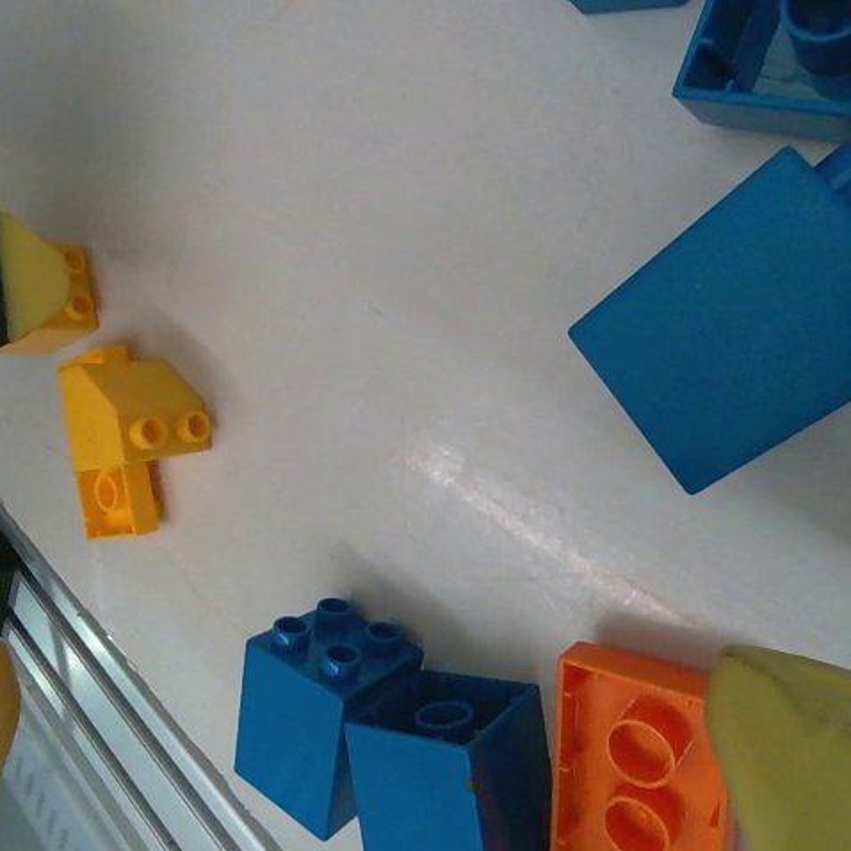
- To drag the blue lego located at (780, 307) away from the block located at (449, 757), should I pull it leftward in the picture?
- No
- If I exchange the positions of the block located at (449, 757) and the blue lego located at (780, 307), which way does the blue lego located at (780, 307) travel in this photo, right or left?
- Left
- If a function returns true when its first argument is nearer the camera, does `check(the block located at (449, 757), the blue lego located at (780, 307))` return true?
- No
